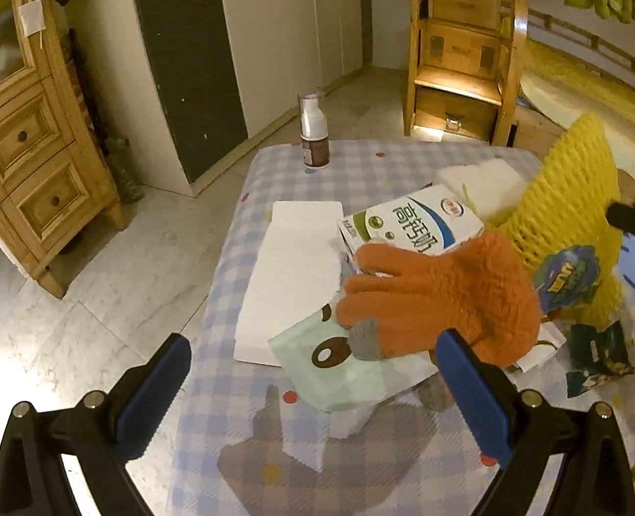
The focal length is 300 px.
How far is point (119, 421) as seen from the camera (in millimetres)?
57

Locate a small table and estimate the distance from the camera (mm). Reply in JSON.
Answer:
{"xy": [363, 486], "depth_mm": 139}

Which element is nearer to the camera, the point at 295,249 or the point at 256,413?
the point at 256,413

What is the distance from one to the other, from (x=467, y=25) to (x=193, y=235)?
1751 mm

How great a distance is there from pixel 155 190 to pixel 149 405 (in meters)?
1.302

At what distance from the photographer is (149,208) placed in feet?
3.491

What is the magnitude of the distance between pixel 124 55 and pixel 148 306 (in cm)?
81.6

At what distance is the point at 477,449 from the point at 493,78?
1657 millimetres

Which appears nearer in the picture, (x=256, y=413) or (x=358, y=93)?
(x=256, y=413)

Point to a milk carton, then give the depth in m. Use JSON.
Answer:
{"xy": [412, 221], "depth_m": 0.233}

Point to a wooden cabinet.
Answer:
(15, 128)

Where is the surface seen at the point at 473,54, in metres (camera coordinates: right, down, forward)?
(0.794, -1.023, 1.116)

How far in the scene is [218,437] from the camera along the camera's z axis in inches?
6.53

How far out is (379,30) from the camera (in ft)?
6.602

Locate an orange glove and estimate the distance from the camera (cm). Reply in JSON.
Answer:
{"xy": [442, 300], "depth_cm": 18.4}

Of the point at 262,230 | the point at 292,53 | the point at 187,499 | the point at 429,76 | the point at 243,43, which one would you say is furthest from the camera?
the point at 292,53

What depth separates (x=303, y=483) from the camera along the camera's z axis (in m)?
0.143

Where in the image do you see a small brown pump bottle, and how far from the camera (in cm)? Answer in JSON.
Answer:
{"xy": [314, 133], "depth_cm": 33.3}

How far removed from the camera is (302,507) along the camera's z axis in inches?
5.22

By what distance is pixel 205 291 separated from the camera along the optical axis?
78.4cm

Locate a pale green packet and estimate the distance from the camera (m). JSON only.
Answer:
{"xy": [348, 374], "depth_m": 0.168}

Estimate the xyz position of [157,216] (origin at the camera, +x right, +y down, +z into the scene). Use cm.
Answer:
(-60.8, -15.8, 102.8)

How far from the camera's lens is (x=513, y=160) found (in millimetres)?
369
